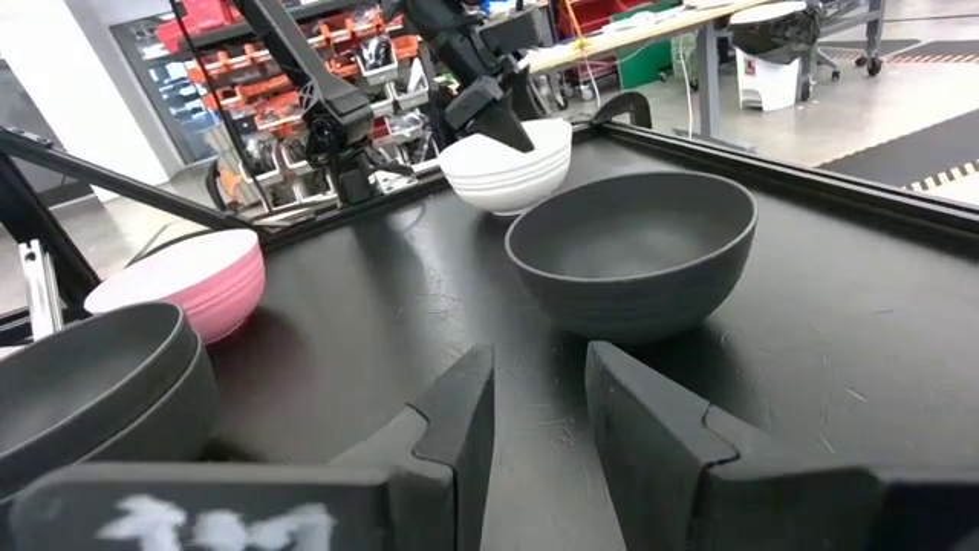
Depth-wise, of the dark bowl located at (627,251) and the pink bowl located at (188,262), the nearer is the dark bowl.
